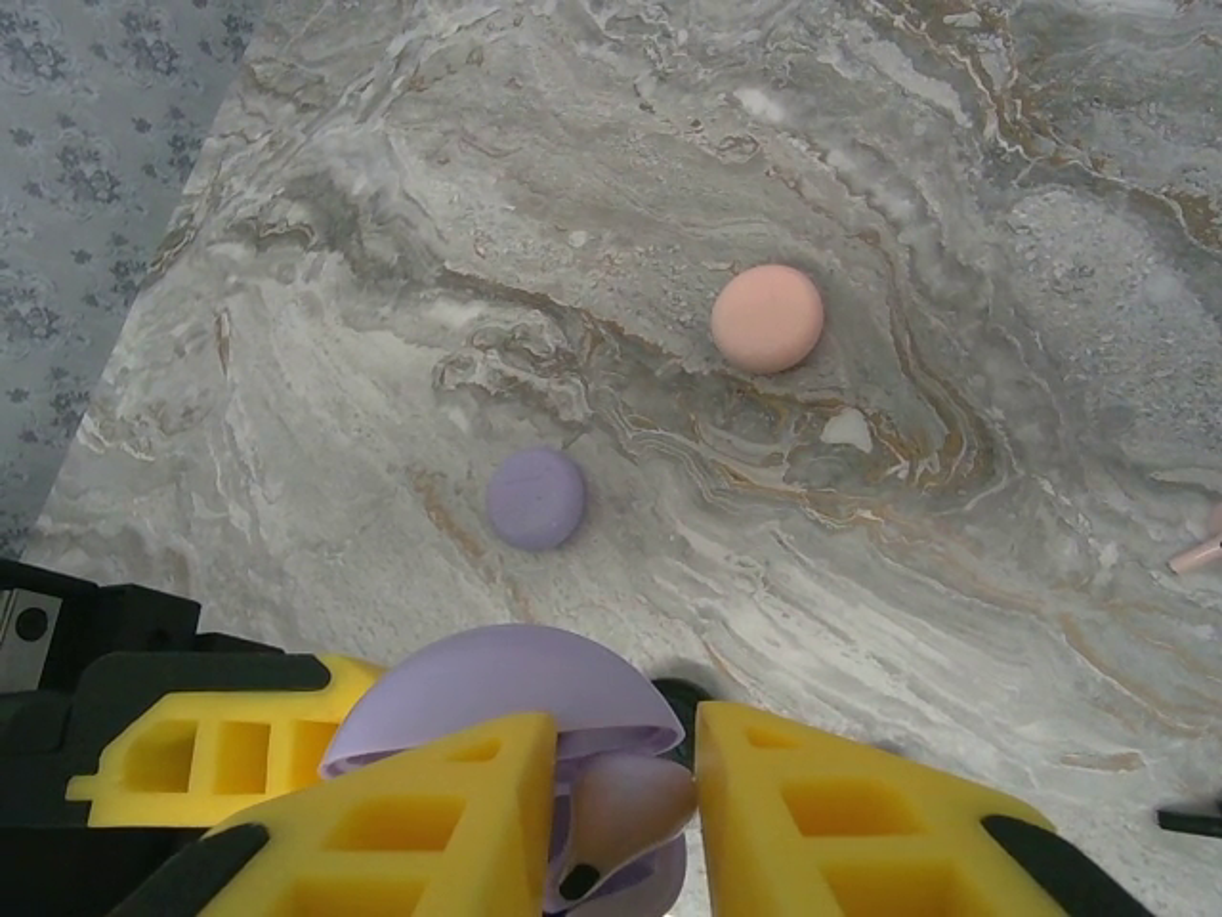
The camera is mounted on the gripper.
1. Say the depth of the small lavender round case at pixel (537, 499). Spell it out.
Fourteen inches.
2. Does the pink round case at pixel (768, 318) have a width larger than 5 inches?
No.
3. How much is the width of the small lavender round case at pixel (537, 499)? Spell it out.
Two inches.
